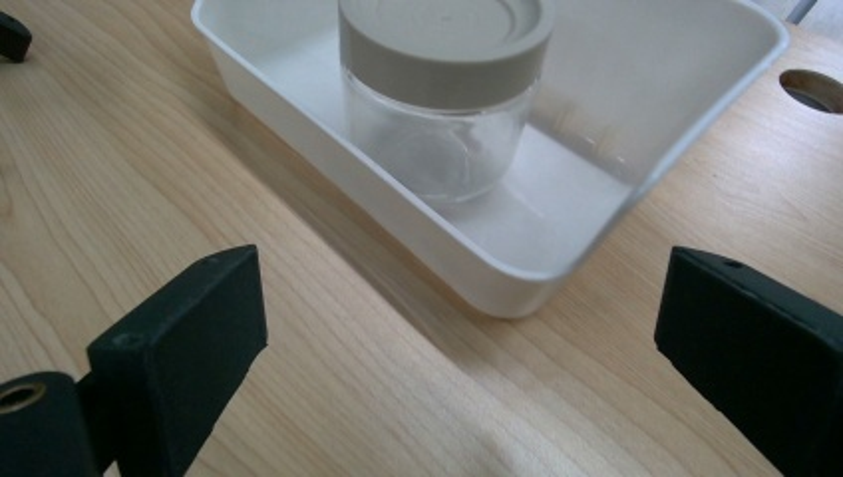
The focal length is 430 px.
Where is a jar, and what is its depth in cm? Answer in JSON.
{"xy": [440, 56], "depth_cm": 13.5}
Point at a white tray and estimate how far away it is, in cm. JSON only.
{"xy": [655, 60], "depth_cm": 20.0}
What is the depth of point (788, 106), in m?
0.286
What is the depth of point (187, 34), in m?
0.288
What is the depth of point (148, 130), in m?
0.235
